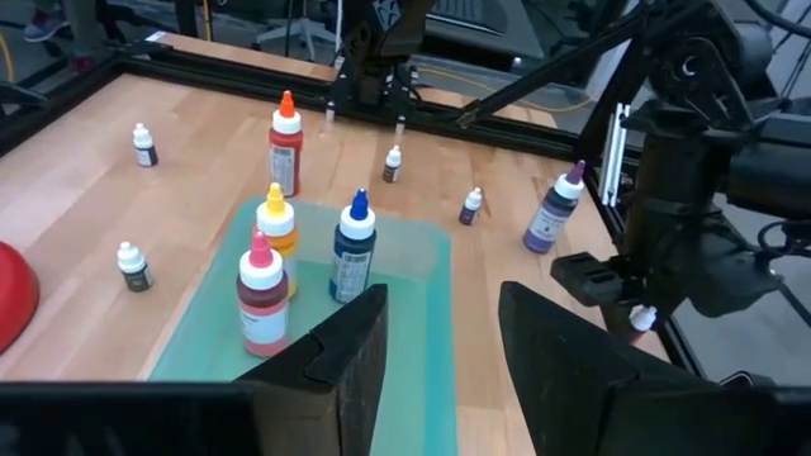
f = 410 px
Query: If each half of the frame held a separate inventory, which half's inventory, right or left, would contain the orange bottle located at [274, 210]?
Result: left
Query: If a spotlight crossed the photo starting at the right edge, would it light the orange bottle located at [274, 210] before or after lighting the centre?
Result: after
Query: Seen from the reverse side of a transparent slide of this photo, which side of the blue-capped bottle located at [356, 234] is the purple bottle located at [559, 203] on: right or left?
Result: left
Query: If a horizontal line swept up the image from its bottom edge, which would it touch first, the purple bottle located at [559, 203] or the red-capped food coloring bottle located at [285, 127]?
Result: the purple bottle
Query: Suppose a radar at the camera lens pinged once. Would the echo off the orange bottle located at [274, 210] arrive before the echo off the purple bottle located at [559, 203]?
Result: yes
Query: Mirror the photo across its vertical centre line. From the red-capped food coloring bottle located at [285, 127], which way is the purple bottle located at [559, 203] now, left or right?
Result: left
